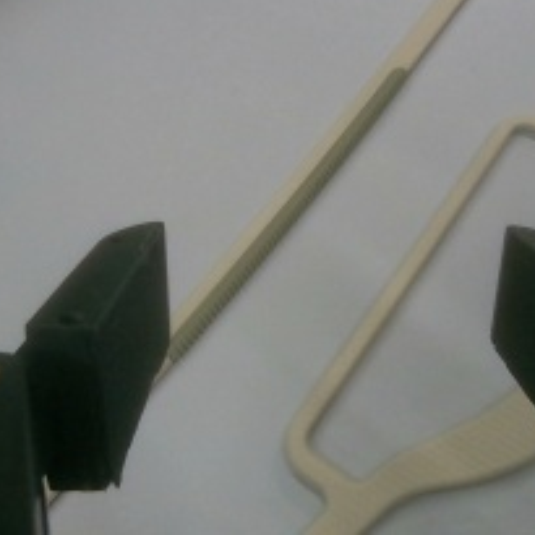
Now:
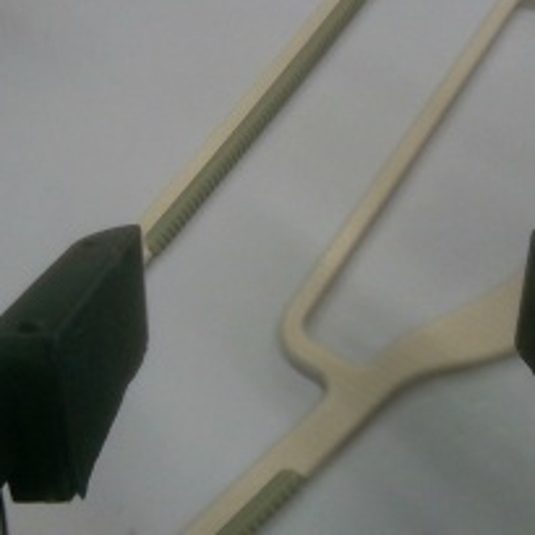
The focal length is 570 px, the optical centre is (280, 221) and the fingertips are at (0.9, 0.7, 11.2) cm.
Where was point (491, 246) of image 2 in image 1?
[483, 368]
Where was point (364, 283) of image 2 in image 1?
[362, 403]
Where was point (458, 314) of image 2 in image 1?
[449, 434]
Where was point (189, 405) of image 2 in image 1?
[198, 512]
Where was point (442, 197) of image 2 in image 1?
[438, 318]
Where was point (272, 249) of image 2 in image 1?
[281, 362]
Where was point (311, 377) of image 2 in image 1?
[313, 489]
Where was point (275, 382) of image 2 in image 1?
[279, 494]
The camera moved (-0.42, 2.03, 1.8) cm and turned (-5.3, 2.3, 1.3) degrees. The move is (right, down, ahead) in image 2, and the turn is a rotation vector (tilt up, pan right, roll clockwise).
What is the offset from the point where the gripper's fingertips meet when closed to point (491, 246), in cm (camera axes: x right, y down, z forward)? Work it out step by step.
Match in image 1: (483, 368)
Lens distortion: small
Without the rotation = (483, 368) rotated by (5.3, -2.3, -1.3) degrees = (457, 307)
Disparity in y = 307 - 246 = 61 px
Pixels from centre = 307 - 221 = 86 px
Depth = (focal length × move down - pixels from centre × move ahead) / disparity = (570 × 2.03 - 86 × 1.8) / 61 = (1157.1 - 154.8) / 61 = 1002.3 / 61 = 16.4 cm
Right of the camera = (x - centre x) × depth / focal length = (491 - 280) × 16.4 / 570 = 6.1 cm
Down from the camera = (y - centre y) × depth / focal length = (246 - 221) × 16.4 / 570 = 0.7 cm
From the fingertips = (right, down, depth) - fingertips = (6.1, 0.7, 16.4) - (0.9, 0.7, 11.2) = (5.2, 0.0, 5.2) cm
Would closing now pinch that exact spot? no
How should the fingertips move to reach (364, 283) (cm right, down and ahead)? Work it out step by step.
Match in image 1: (362, 403)
Lens distortion: small
Without the rotation = (362, 403) rotated by (5.3, -2.3, -1.3) degrees = (340, 344)
Disparity in y = 344 - 283 = 61 px
Pixels from centre = 344 - 221 = 123 px
Depth = (focal length × move down - pixels from centre × move ahead) / disparity = (570 × 2.03 - 123 × 1.8) / 61 = (1157.1 - 221.4) / 61 = 935.7 / 61 = 15.3 cm
Right of the camera = (x - centre x) × depth / focal length = (364 - 280) × 15.3 / 570 = 2.3 cm
Down from the camera = (y - centre y) × depth / focal length = (283 - 221) × 15.3 / 570 = 1.7 cm
From the fingertips = (right, down, depth) - fingertips = (2.3, 1.7, 15.3) - (0.9, 0.7, 11.2) = (1.4, 1.0, 4.1) cm
Would closing now pinch that exact spot? no
